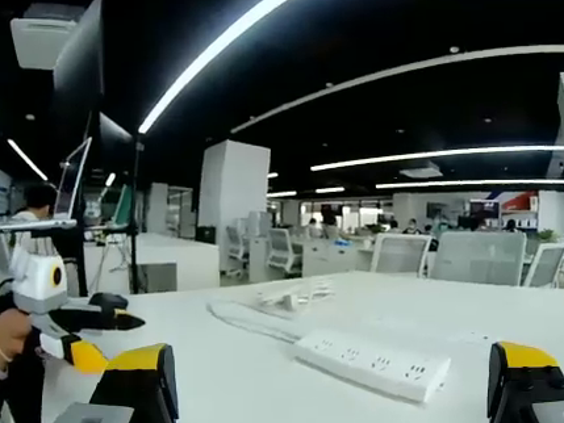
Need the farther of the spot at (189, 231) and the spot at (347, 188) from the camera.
the spot at (189, 231)

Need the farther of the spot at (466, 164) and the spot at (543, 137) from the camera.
the spot at (466, 164)

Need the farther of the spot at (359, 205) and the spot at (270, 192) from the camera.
the spot at (270, 192)

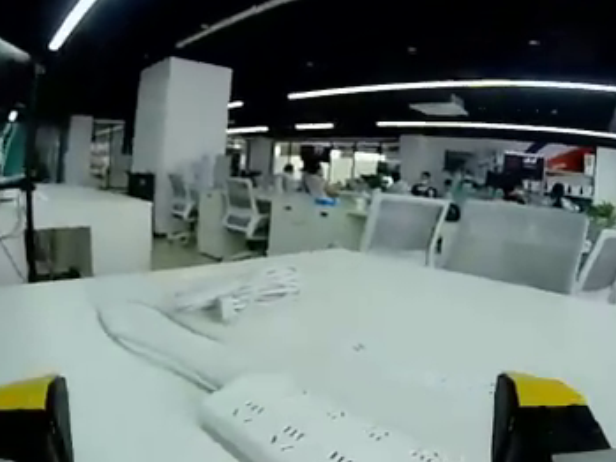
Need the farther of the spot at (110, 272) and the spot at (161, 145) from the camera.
the spot at (161, 145)

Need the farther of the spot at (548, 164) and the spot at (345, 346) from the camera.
the spot at (548, 164)

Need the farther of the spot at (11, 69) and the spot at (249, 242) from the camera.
the spot at (249, 242)

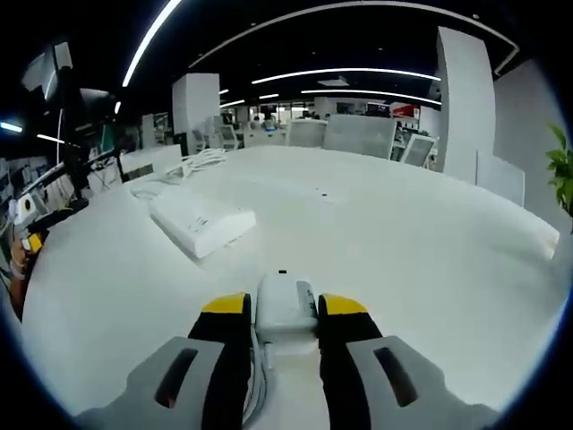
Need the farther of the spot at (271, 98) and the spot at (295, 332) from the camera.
the spot at (271, 98)

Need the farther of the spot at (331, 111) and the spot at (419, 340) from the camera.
the spot at (331, 111)

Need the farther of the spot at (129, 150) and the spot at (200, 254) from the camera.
the spot at (129, 150)

